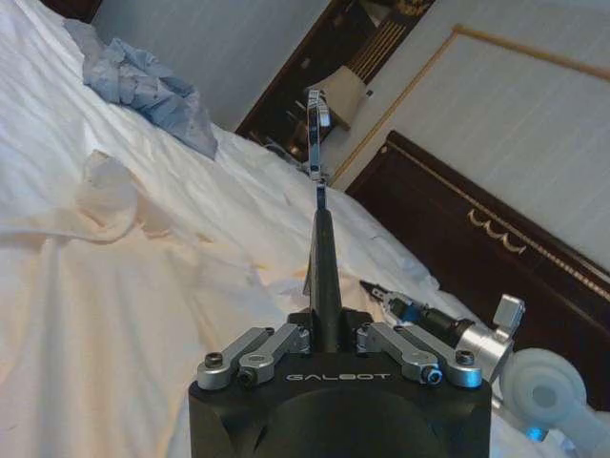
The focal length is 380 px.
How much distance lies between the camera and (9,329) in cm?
27.1

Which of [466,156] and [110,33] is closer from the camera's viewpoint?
[466,156]

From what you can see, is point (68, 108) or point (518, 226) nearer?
point (68, 108)

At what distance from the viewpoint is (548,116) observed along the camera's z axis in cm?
197.5

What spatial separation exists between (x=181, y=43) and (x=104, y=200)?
3.269m

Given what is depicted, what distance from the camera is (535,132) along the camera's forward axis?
6.535ft

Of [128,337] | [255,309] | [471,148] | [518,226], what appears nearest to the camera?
[128,337]

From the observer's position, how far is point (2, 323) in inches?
10.68

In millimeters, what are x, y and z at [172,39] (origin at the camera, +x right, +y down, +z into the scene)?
(-1129, -1638, 3143)

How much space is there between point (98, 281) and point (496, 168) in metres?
2.149

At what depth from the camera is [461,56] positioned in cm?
243.0

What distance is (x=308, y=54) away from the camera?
3.629 meters

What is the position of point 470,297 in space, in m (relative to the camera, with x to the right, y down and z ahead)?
(0.831, 0.322, 1.904)

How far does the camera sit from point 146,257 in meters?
0.436

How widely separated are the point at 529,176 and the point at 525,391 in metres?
1.803

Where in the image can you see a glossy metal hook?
(316, 134)

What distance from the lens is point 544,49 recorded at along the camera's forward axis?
2101mm

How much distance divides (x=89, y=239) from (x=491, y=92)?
2413mm
